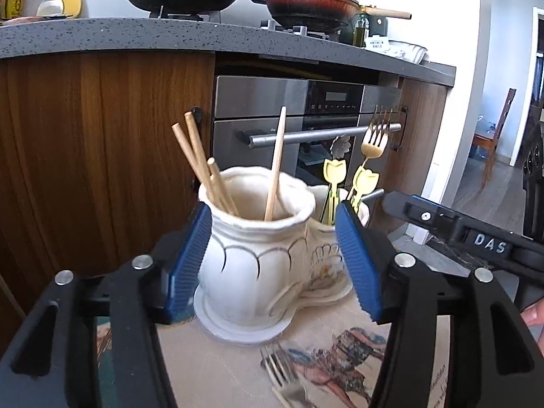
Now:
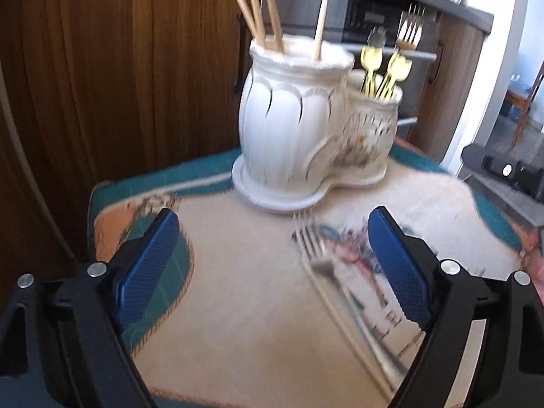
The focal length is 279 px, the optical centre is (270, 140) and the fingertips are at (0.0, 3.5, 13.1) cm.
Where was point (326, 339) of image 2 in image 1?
out of view
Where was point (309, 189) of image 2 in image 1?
[274, 320]
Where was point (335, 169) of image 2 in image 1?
[301, 294]
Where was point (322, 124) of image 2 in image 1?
[283, 276]
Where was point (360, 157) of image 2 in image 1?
[326, 282]
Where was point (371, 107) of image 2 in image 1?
[335, 238]
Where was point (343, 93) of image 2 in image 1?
[304, 240]
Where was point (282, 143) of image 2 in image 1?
[242, 294]
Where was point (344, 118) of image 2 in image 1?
[308, 256]
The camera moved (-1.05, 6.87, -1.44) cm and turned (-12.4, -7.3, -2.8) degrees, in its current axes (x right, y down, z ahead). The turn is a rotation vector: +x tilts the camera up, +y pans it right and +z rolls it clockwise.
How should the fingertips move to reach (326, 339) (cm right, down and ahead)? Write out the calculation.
Match in image 1: out of view, so can't triangulate
Estimated depth ≈ 15.9 cm
Right of the camera ≈ 4.0 cm
Down from the camera ≈ 14.2 cm
From the fingertips = (right, down, depth) − fingertips = (4.0, 14.2, 15.9) − (0.0, 3.5, 13.1) = (4.0, 10.7, 2.8) cm
Would closing now pinch that exact spot? no
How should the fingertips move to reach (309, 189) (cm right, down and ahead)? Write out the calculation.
Match in image 1: (274, 320)
Lens distortion: too large to triangulate
Estimated depth ≈ 25.8 cm
Right of the camera ≈ 3.6 cm
Down from the camera ≈ 4.7 cm
From the fingertips = (right, down, depth) − fingertips = (3.6, 4.7, 25.8) − (0.0, 3.5, 13.1) = (3.6, 1.2, 12.7) cm
Would closing now pinch that exact spot? no
